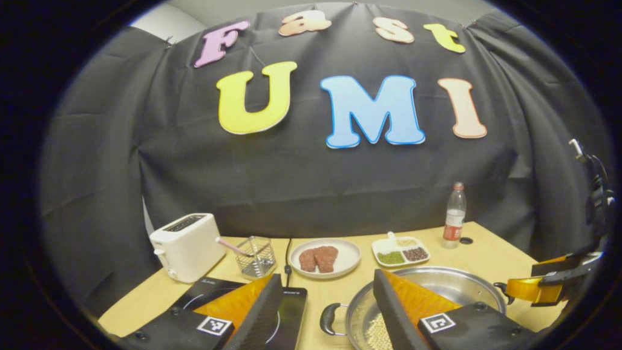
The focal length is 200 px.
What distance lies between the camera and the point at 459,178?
63.0 cm

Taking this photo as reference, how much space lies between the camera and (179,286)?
1.268ft

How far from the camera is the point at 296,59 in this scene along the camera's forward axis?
0.689 metres

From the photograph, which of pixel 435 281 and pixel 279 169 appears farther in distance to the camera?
pixel 279 169

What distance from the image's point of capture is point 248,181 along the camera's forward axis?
73.9 cm

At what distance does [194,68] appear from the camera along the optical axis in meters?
0.737

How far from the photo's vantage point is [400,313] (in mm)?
70

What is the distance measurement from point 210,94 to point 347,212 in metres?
0.835

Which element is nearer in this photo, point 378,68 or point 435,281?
point 435,281

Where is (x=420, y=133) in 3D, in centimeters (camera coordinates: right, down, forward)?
(41.6, -19.2, 64.9)

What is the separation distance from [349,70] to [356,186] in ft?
1.742

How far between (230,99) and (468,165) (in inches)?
41.56

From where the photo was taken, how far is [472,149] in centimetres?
61.1

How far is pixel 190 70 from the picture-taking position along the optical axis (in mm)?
739

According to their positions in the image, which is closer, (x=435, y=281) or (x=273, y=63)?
(x=435, y=281)

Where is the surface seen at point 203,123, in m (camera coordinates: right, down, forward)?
(-0.477, -0.266, 0.741)

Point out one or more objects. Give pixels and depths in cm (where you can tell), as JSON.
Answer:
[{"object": "water bottle", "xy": [454, 215]}, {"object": "cooktop", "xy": [294, 333], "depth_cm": 21.6}, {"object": "white toaster", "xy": [187, 246], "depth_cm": 43.5}, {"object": "wire basket", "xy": [255, 256]}, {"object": "pot", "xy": [450, 282], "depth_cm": 26.9}]

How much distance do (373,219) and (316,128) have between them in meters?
0.443
